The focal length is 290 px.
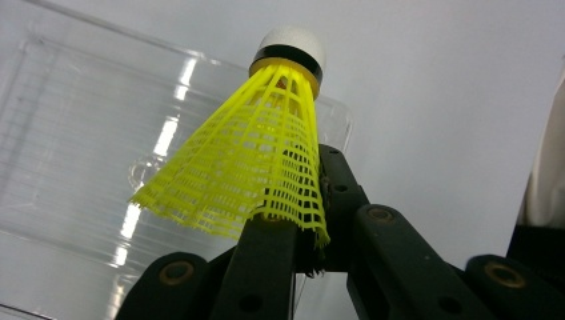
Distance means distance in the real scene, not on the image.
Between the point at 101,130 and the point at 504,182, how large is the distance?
13.18 inches

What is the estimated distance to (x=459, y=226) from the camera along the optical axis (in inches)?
9.52

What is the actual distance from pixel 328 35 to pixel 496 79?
5.94 inches

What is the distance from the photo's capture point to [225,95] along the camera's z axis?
23.4cm

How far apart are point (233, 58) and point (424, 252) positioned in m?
0.215

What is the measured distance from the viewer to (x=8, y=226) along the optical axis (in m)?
0.219

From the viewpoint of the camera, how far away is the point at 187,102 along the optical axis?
0.760ft

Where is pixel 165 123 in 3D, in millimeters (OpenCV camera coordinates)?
(-93, -29, 230)

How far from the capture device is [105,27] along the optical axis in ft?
0.753

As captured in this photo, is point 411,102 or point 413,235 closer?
point 413,235

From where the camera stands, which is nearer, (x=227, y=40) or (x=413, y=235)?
(x=413, y=235)

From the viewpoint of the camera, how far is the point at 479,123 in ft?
0.807

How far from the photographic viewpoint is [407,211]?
0.788ft

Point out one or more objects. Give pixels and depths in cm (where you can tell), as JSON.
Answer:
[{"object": "yellow plastic shuttlecock", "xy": [267, 146]}, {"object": "tray", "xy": [73, 134], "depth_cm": 22.5}]

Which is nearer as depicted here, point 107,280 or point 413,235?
point 413,235

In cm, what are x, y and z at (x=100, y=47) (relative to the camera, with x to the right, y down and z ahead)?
(-14.5, -9.0, 22.9)

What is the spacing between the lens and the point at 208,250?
22.9 centimetres

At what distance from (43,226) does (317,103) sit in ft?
0.772
